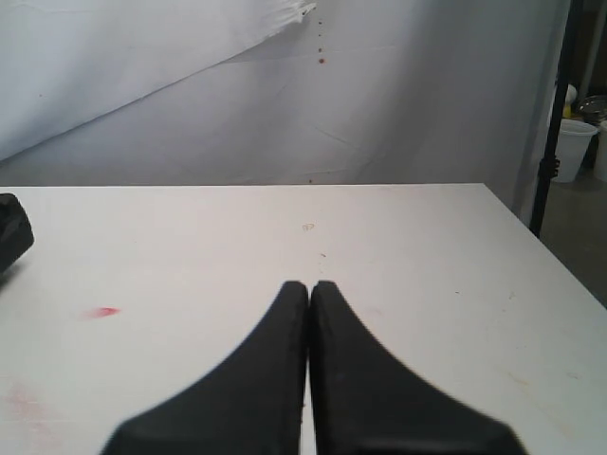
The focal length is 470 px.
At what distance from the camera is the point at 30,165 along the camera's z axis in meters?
0.964

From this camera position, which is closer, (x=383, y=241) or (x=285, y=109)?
(x=383, y=241)

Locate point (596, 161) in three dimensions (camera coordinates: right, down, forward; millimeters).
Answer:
(1793, -288, 2884)

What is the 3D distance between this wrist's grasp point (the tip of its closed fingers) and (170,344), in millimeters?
313

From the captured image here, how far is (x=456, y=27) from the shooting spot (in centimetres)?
90.6

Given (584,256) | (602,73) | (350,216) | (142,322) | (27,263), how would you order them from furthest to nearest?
(602,73) > (584,256) > (350,216) > (27,263) > (142,322)

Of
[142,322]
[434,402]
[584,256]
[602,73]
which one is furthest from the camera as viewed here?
[602,73]

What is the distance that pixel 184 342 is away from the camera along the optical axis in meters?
0.402

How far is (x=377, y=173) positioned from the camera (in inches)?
40.57

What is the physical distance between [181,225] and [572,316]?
439 mm

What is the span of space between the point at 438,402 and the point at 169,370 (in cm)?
34.8

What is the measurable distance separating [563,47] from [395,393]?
988 millimetres

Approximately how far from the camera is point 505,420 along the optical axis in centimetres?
33.9

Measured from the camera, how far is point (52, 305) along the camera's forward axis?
442 mm

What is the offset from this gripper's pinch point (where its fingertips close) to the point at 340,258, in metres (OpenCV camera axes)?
(0.041, 0.022, 0.406)

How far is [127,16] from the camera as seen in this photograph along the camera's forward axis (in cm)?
85.4

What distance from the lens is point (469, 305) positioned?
1.499ft

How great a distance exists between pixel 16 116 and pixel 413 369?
89.0 centimetres

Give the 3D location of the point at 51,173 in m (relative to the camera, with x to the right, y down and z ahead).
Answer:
(-0.518, -0.072, 0.975)

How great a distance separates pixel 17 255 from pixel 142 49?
21.41 inches

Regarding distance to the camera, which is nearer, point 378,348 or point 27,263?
point 378,348

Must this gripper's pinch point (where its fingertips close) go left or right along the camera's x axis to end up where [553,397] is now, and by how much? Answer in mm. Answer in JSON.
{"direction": "right", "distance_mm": 189}

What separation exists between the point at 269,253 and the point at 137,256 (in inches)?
5.78

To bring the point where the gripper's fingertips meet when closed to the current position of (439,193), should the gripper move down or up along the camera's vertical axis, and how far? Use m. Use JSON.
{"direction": "up", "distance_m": 0.056}

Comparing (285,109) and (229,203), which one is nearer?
(229,203)

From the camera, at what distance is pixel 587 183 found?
270.5cm

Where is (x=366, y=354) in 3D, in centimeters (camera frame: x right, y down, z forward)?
(1.1, 2.5, 8.1)
